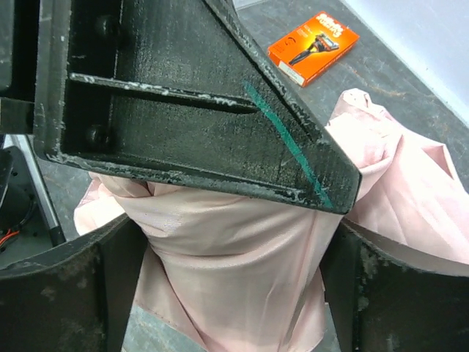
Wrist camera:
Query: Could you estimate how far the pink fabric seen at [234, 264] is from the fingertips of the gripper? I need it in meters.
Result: 0.046
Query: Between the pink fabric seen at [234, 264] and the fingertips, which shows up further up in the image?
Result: the fingertips
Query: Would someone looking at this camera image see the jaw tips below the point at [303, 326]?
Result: no
